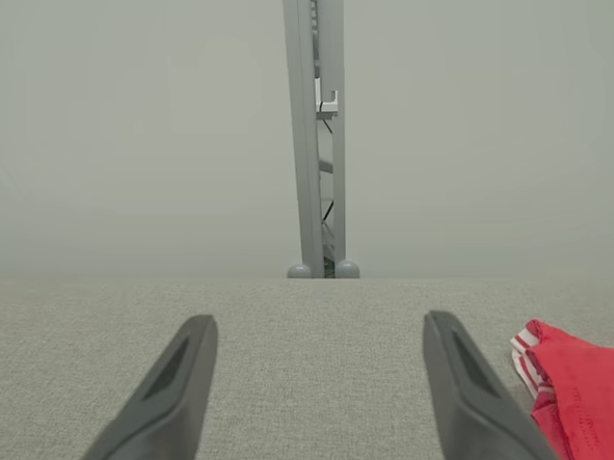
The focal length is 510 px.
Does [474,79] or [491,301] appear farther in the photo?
[474,79]

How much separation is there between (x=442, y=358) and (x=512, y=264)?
0.753 meters

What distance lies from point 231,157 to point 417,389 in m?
0.504

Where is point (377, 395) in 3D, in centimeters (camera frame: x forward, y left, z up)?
(33.8, -4.8, -11.2)

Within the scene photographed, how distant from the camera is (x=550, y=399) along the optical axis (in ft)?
0.952

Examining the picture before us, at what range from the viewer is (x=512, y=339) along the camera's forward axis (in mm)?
368

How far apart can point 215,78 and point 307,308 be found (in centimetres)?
40.5

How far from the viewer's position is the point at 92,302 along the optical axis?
1.595 feet

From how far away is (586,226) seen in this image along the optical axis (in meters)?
0.753

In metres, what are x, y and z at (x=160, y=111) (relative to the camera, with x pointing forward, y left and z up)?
(0.742, 0.206, 0.166)

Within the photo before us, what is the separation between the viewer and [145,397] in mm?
82

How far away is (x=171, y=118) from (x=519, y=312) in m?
0.537

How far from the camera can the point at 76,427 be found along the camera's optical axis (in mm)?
320

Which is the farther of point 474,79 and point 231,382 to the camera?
point 474,79

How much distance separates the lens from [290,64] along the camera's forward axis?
71.1 centimetres

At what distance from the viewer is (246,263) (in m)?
0.819

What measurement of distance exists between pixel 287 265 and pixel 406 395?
1.618 ft

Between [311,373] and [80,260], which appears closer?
[311,373]

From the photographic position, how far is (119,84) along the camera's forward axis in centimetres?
73.3

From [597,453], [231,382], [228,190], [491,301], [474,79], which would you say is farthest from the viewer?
[228,190]

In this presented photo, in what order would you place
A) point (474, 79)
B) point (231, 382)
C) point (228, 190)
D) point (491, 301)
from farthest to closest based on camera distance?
point (228, 190) → point (474, 79) → point (491, 301) → point (231, 382)

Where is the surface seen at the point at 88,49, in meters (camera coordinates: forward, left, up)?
(0.719, 0.295, 0.243)

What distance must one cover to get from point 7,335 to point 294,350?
0.247 m
